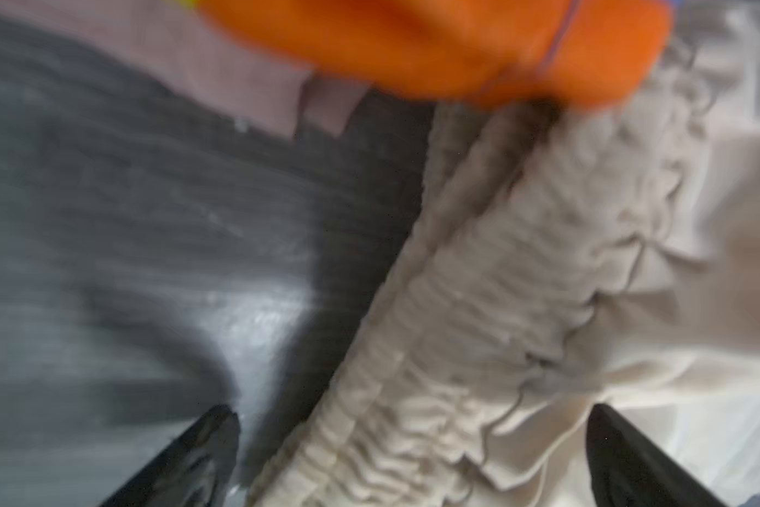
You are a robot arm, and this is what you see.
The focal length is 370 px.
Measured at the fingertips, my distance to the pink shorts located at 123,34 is 0.101 meters.
